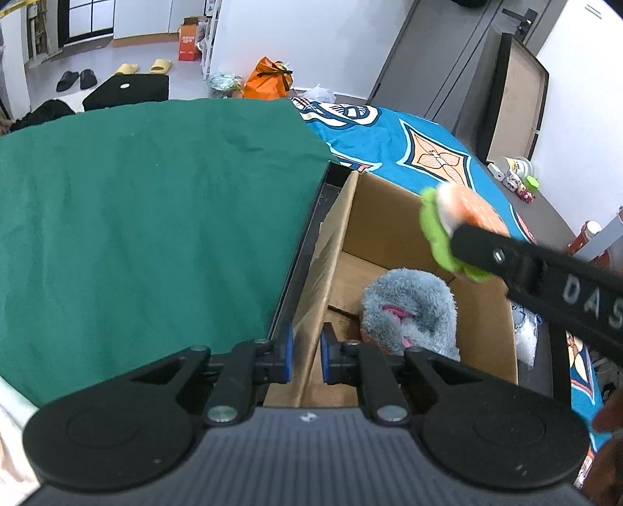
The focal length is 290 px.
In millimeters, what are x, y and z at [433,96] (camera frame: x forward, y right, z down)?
(1141, 611, -785)

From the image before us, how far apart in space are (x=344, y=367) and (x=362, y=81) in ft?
5.764

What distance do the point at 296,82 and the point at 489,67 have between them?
3.538 feet

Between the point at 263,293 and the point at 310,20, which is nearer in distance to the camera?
the point at 263,293

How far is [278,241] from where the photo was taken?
0.297 metres

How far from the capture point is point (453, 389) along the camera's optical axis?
6.4 centimetres

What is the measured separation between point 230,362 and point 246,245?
0.682 ft

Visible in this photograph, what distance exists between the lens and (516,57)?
0.522 m

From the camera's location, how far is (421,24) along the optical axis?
1.039 metres

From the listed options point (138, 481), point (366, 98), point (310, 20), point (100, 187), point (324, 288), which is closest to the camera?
point (138, 481)

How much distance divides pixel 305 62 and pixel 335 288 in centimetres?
145.9

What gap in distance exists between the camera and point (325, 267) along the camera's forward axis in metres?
0.173

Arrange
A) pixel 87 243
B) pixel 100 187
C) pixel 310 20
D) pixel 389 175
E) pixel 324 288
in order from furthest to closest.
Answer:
pixel 310 20, pixel 389 175, pixel 100 187, pixel 87 243, pixel 324 288

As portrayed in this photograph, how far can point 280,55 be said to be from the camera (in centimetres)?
120.9

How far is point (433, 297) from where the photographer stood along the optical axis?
0.200 metres

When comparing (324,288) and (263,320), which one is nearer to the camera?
(324,288)

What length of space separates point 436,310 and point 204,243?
0.711 ft

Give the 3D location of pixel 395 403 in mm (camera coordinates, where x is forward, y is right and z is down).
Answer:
(63, 22, 35)

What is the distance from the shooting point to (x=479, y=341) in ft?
0.677

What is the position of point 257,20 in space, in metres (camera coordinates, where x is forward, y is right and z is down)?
(1.026, -0.235, -1.146)

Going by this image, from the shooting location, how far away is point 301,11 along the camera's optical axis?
101.2 centimetres

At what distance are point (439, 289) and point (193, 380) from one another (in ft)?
0.607

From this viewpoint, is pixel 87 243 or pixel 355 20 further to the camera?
pixel 355 20
